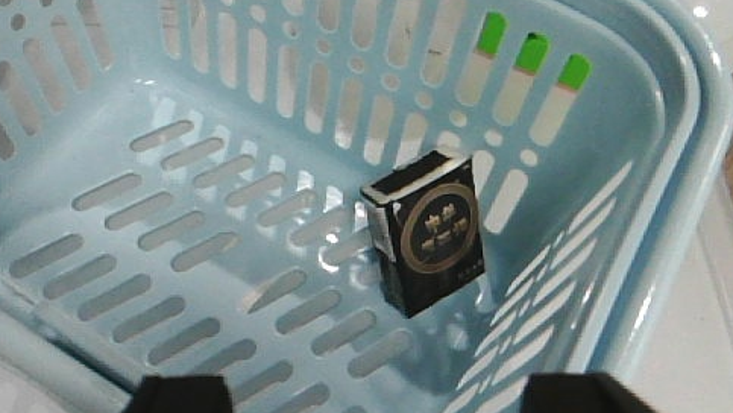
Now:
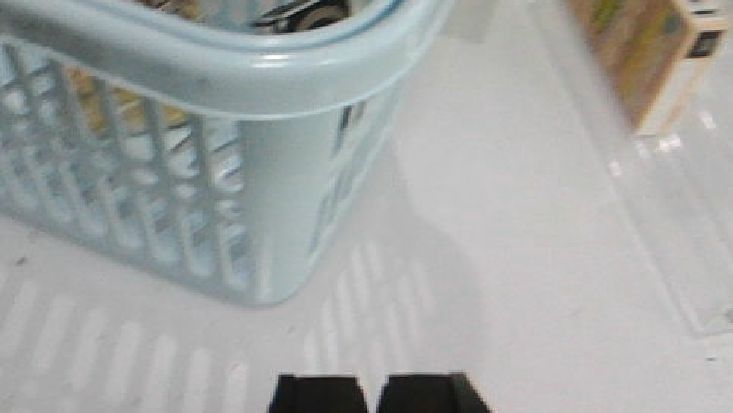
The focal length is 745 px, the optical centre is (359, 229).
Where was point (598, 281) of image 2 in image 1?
out of view
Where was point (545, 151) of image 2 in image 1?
[670, 343]
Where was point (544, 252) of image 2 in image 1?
out of view
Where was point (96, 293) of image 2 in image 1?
out of view
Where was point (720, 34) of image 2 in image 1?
out of view
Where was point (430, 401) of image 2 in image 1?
on the gripper
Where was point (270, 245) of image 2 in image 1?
out of view
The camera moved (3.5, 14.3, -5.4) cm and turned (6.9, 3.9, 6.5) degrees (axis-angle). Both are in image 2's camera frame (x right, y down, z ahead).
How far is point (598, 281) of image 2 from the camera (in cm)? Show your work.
Same point in image 1: out of view, so can't triangulate
Depth by eye ≈ 41.0 cm
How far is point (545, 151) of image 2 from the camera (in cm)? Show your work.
Same point in image 1: (670, 343)
Lens distortion: small
Corrected for the turn = (670, 343) rotated by (-6.9, -3.9, -6.5) degrees = (634, 399)
Shift in y = 399 − 151 = 248 px
Pixels from centre = 399 − 229 = 170 px
Depth = (focal length × move down − pixels from centre × move ahead) ÷ shift = (745 × 14.3 − 170 × (-5.4)) ÷ 248 = (10653.5 − (-918)) ÷ 248 = 11571.5 ÷ 248 = 46.7 cm
